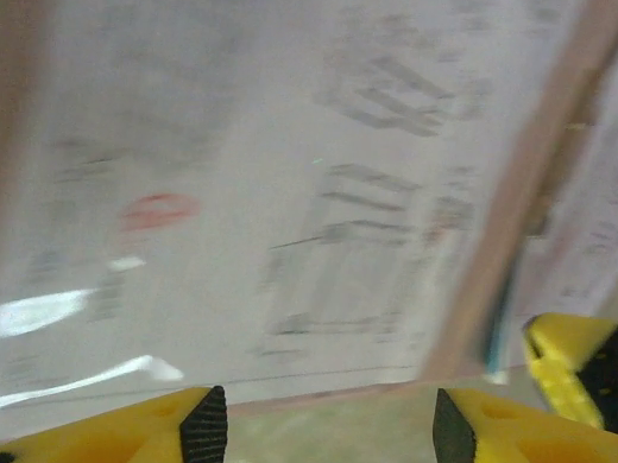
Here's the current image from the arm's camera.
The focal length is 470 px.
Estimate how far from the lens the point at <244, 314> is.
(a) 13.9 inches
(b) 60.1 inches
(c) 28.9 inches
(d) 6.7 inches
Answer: d
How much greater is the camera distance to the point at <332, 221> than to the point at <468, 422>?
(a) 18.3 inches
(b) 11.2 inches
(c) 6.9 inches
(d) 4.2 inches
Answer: d
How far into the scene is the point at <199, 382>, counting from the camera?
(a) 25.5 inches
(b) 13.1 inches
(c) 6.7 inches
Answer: c
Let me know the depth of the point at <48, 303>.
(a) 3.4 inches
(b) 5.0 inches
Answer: b
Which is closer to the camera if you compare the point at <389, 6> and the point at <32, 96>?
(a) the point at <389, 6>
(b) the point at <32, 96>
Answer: b
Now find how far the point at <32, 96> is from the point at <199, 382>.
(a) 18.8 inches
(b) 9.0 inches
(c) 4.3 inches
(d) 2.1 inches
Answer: c
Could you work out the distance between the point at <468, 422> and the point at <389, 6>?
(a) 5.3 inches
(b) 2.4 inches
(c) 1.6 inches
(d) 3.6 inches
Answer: a
